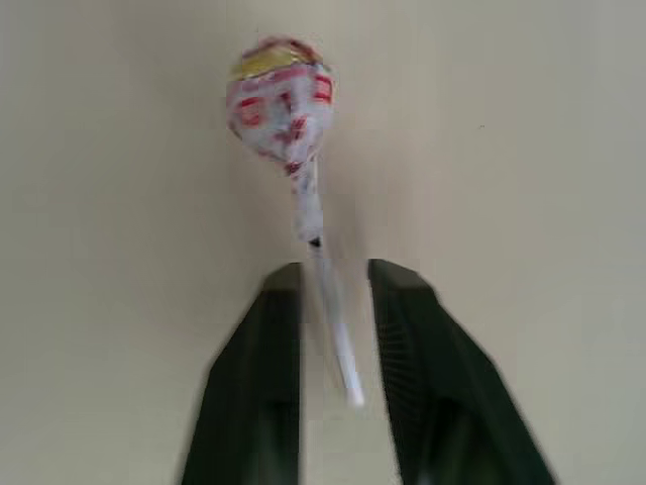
(1) the surface at [278, 117] further than 6.7 centimeters from cam
Return JSON.
Solution: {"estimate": true}
(2) Quick one: depth of the pink-wrapped lollipop at [279, 100], in cm? Return JSON.
Solution: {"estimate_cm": 8.4}
(3) What's the spatial distance between the pink-wrapped lollipop at [279, 100] and the surface at [344, 195], in cm? Return JSON.
Solution: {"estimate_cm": 3.2}
(4) Estimate how far from the lens the surface at [299, 109] is. Answer in cm. Return JSON.
Solution: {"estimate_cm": 8.4}
(5) Straight-line distance, the surface at [258, 84] to the surface at [278, 117], in cm? Return JSON.
Solution: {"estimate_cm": 0.8}
